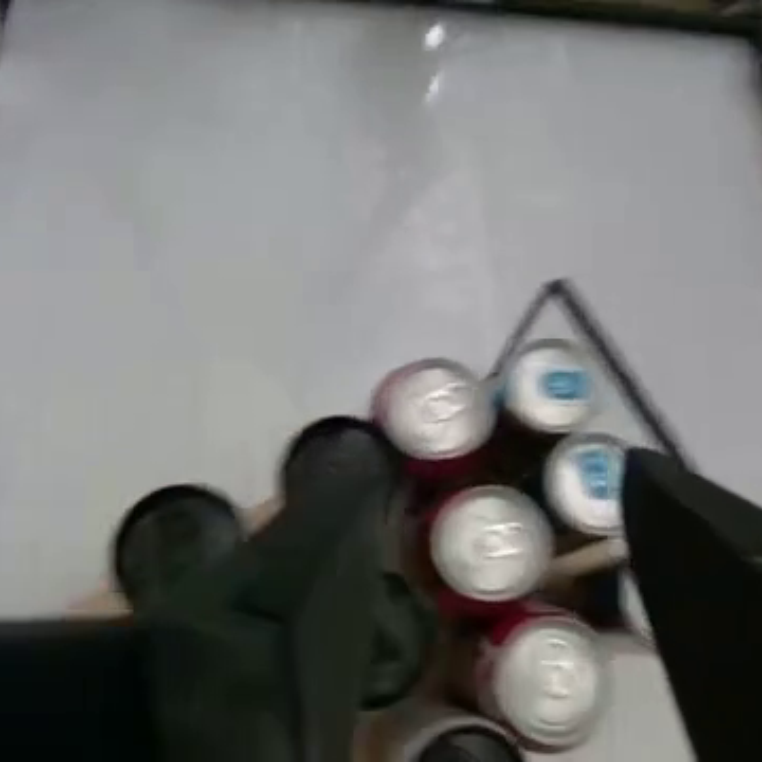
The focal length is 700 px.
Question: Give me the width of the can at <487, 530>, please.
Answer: Close to 6.1 cm.

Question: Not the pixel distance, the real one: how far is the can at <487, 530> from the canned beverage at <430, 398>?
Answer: roughly 7.2 cm

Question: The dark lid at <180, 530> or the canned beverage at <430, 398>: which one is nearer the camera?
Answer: The dark lid is closer to the camera.

